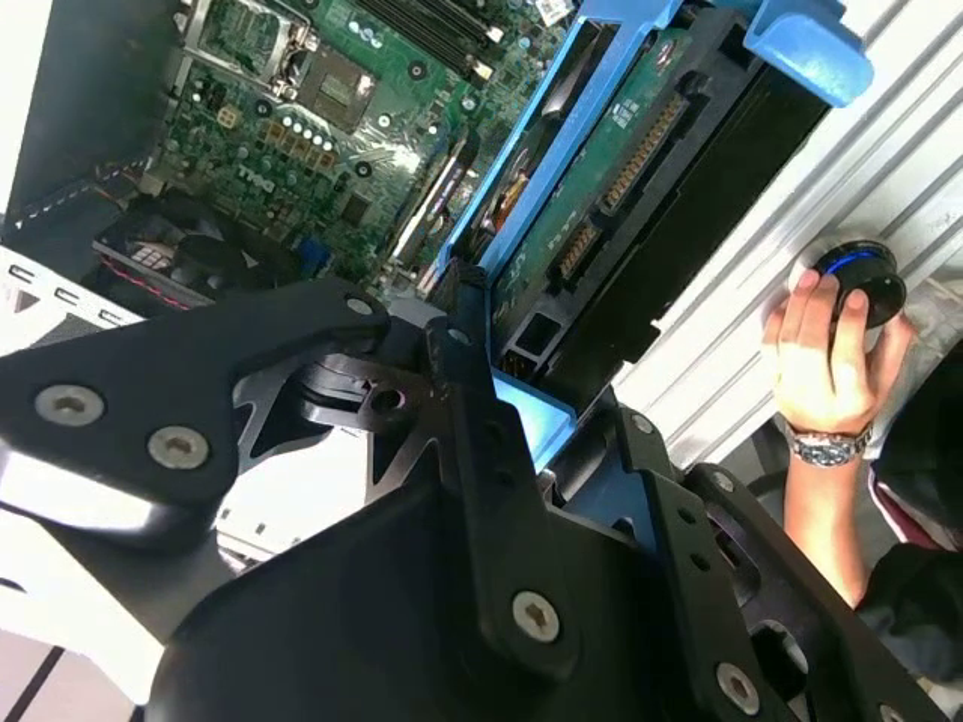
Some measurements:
Question: Judging by the image, how wide do you think the square chip at (x=339, y=86) is?
Answer: 1.6 inches.

Question: How far from the camera would you say the square chip at (x=339, y=86) is?
Answer: 15.0 inches.

